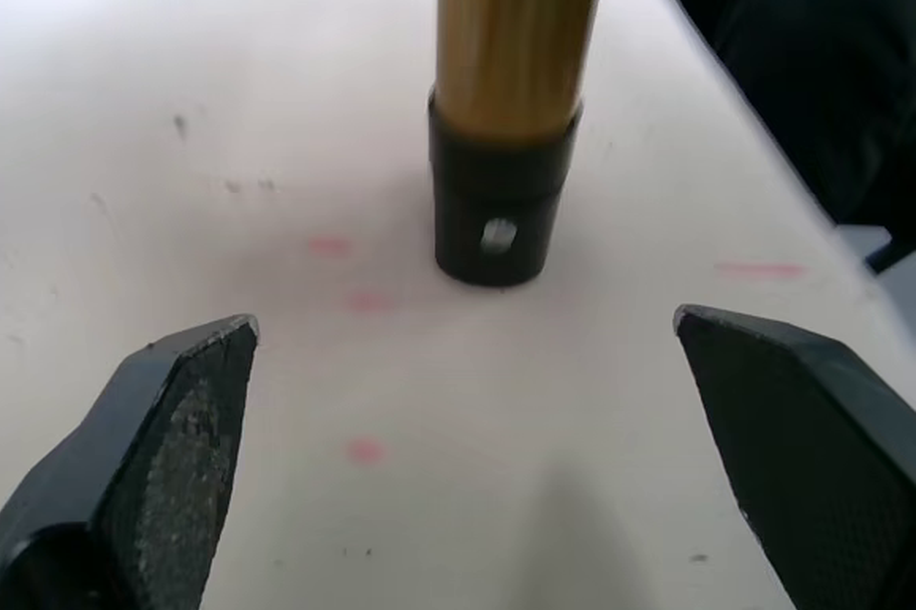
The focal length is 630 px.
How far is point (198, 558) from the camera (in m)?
0.073
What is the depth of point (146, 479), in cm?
6.2
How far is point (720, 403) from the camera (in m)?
0.090
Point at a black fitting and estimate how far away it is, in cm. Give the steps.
Location: (495, 190)
Endpoints: (433, 186), (557, 203)
Size in the image = √((557 − 433)² + (203 − 186)²) = 125 px
Physical size ≈ 2.7 cm
Depth = focal length × physical size / size in the image = 630 × 2.7 / 125 = 13.6 cm
